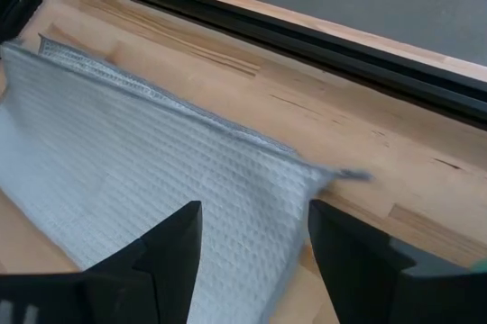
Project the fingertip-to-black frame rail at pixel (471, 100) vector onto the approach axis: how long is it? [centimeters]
9.2

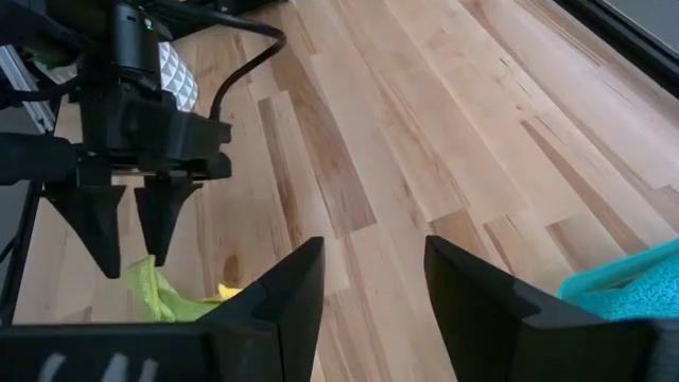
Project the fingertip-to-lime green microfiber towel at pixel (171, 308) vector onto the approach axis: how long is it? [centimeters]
15.1

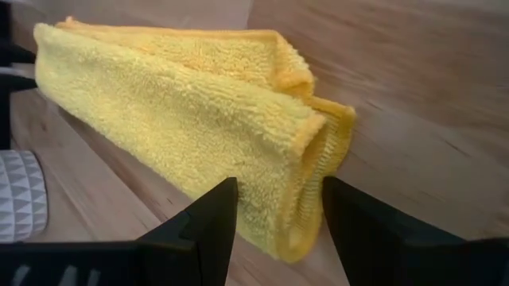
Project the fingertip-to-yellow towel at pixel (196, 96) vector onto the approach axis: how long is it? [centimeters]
2.6

